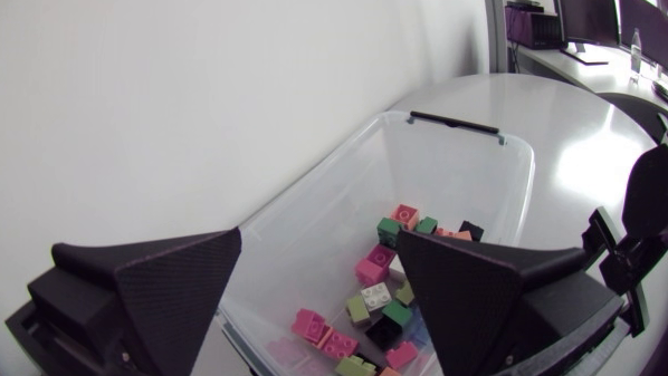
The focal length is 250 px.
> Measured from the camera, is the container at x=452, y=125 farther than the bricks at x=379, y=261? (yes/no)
no
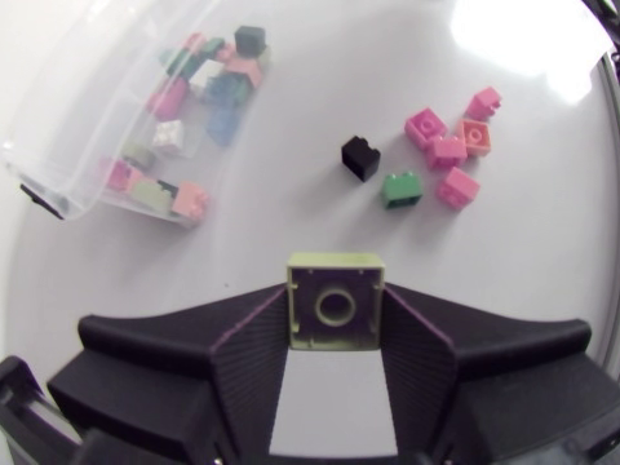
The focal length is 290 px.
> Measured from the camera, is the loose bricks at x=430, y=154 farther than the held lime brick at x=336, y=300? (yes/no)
yes
